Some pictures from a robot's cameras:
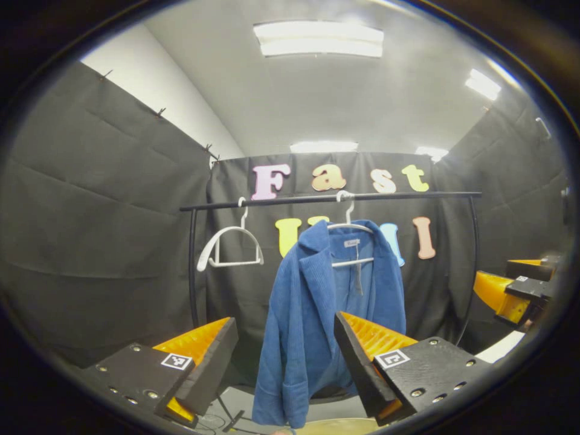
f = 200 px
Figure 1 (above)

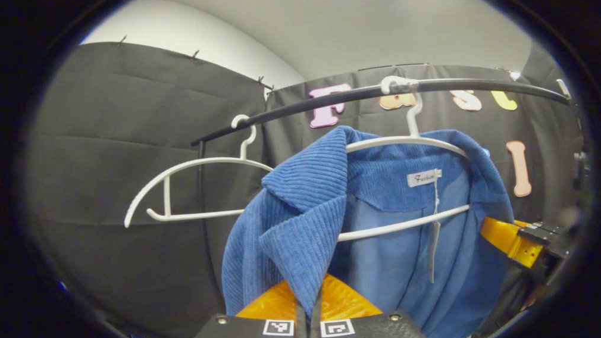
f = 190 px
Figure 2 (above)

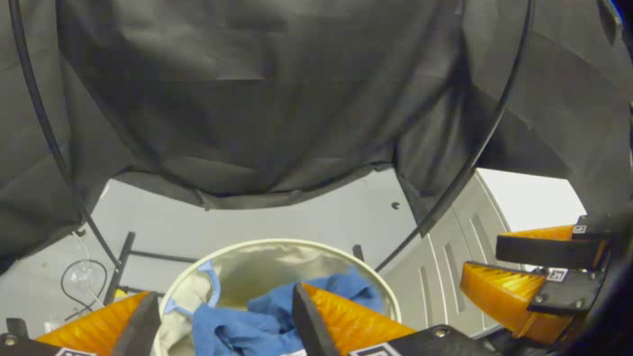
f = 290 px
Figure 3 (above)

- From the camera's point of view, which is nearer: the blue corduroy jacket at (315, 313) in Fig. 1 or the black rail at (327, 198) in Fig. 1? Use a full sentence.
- Depth-wise, of the blue corduroy jacket at (315, 313) in Fig. 1 and the black rail at (327, 198) in Fig. 1, the nearer is the blue corduroy jacket.
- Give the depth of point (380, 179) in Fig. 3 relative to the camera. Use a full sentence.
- From the look of it, point (380, 179) in Fig. 3 is 1.36 metres from the camera.
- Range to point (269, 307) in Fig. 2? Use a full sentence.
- Point (269, 307) in Fig. 2 appears at a camera distance of 0.08 metres.
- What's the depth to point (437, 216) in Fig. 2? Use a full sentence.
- Point (437, 216) in Fig. 2 sits 0.18 metres from the camera.
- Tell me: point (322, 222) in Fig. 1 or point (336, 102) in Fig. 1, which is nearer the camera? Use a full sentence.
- Checking point (322, 222) in Fig. 1 against point (336, 102) in Fig. 1, the one with less depth is point (322, 222) in Fig. 1.
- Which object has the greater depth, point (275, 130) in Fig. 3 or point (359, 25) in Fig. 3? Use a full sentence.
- Of point (275, 130) in Fig. 3 and point (359, 25) in Fig. 3, the more remote from the camera is point (275, 130) in Fig. 3.
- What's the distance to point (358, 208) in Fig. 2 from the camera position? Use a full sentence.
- Seen from the camera, point (358, 208) in Fig. 2 lies at a depth of 0.18 metres.
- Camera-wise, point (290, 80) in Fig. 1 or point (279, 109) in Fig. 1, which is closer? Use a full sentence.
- Looking at point (290, 80) in Fig. 1 and point (279, 109) in Fig. 1, the camera sits closer to point (290, 80) in Fig. 1.
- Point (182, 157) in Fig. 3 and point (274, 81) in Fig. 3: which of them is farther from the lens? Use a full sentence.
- Depth comparison of point (182, 157) in Fig. 3 and point (274, 81) in Fig. 3: the farther is point (182, 157) in Fig. 3.
